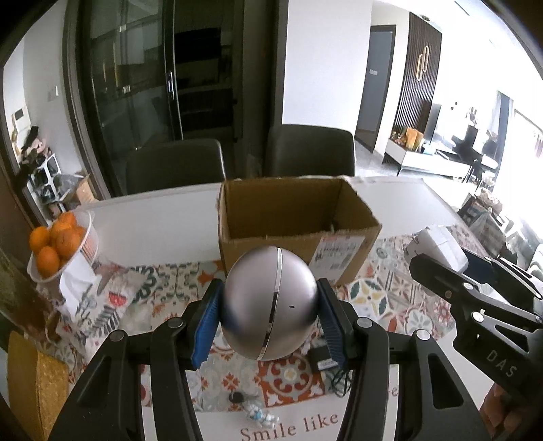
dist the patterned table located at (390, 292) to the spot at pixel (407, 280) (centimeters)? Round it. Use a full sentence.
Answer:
The Euclidean distance from the patterned table located at (390, 292) to the spot at pixel (407, 280) measures 7 cm.
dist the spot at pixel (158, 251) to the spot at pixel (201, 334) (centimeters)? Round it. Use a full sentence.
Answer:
The Euclidean distance from the spot at pixel (158, 251) to the spot at pixel (201, 334) measures 42 cm.
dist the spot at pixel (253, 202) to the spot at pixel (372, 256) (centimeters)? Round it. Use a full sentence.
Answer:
The Euclidean distance from the spot at pixel (253, 202) to the spot at pixel (372, 256) measures 30 cm.
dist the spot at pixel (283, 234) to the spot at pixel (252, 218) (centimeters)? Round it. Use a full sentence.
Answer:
The Euclidean distance from the spot at pixel (283, 234) to the spot at pixel (252, 218) measures 9 cm.
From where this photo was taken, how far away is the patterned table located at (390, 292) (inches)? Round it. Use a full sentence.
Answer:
Along the camera's viewing axis, the patterned table located at (390, 292) is 15 in out.
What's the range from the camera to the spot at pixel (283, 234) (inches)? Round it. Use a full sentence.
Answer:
From where the picture was taken, the spot at pixel (283, 234) is about 18 in away.
